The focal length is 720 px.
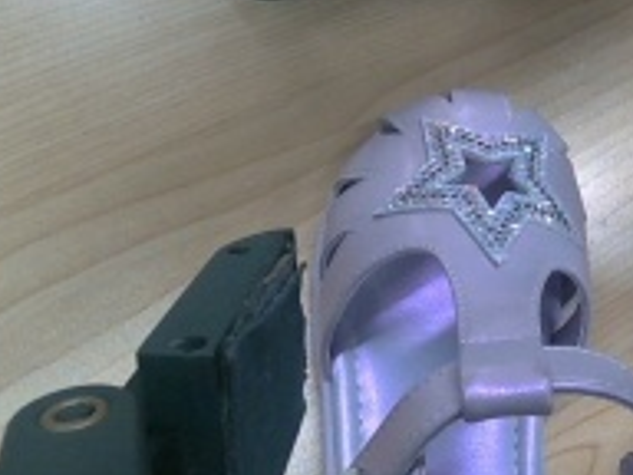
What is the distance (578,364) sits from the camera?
0.116 metres

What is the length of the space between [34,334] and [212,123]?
79mm

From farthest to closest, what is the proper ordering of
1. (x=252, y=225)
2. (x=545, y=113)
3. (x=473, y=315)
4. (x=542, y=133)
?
(x=545, y=113)
(x=252, y=225)
(x=542, y=133)
(x=473, y=315)

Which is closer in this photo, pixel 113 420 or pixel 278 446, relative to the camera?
pixel 113 420

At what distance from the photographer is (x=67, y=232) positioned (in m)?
0.207

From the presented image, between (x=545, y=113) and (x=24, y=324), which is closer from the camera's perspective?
(x=24, y=324)

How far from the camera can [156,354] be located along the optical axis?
0.079 m

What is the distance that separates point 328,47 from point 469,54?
0.049 metres

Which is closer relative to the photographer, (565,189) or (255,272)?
(255,272)

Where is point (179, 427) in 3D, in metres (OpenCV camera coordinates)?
(-0.015, 0.021, 0.080)

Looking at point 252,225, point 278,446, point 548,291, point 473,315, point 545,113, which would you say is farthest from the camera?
point 545,113

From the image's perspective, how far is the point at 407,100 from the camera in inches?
9.30

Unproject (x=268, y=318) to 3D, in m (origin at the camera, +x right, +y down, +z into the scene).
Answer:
(-0.006, 0.010, 0.092)

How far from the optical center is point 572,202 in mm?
172

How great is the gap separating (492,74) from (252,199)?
9.5cm

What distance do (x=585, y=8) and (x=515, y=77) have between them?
49 mm

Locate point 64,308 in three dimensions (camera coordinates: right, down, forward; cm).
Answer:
(-6.4, 1.9, 19.6)

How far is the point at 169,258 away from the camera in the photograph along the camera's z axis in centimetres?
20.4

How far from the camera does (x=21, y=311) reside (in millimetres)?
195

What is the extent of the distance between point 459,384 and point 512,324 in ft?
0.075

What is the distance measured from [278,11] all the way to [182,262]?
98mm

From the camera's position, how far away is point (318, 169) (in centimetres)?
22.1

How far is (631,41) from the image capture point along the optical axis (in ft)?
0.843
